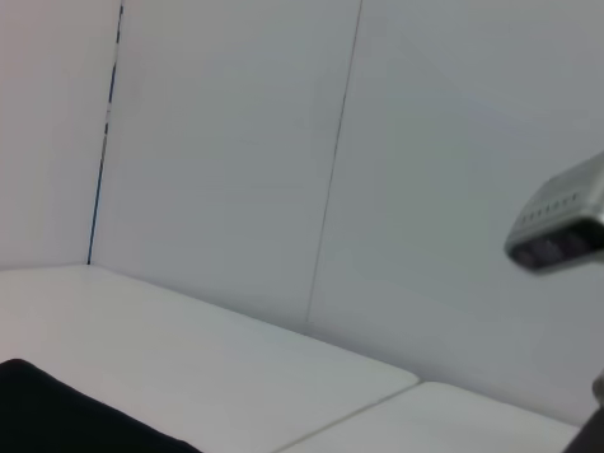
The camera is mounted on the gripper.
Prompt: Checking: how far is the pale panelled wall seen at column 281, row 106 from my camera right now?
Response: 1040 mm

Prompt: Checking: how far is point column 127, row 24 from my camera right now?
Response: 1164 mm

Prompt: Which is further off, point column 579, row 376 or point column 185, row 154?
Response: point column 185, row 154

